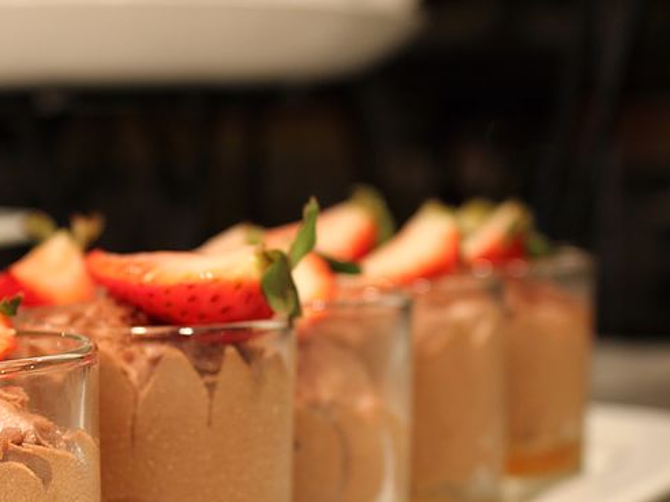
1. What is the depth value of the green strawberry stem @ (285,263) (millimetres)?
465mm
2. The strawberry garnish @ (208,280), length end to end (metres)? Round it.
0.04m
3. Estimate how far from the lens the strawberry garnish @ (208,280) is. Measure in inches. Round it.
18in
